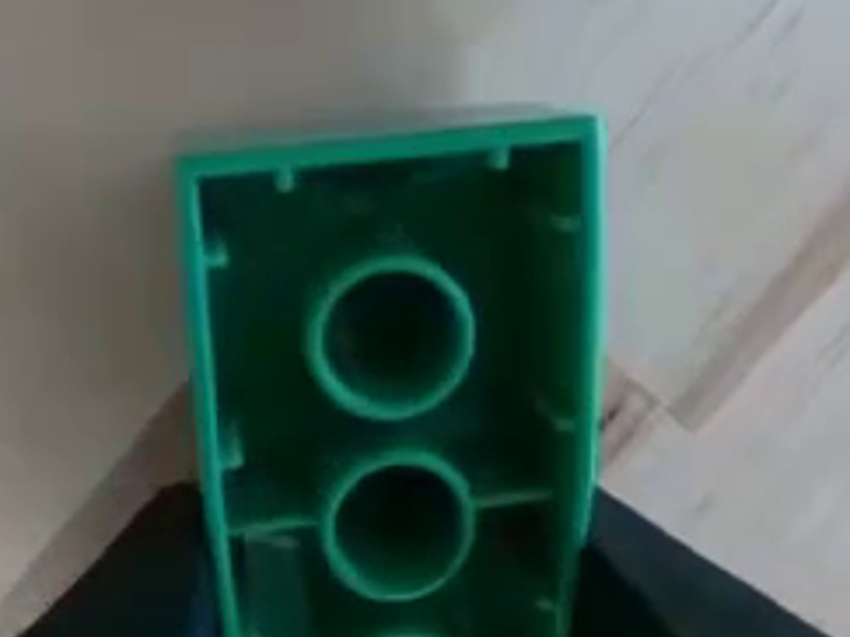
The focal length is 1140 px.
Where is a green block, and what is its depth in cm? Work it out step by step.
Position in the image: (393, 498)
Endpoints: (208, 509), (592, 482)
Apparent size = √((592 - 208)² + (509 - 482)²) = 385 px
Physical size ≈ 3.1 cm
Distance from the camera = focal length × physical size / apparent size = 1140 × 3.1 / 385 = 9.2 cm
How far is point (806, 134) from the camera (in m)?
0.107
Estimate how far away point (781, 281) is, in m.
0.112
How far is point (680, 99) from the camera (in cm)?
10.6
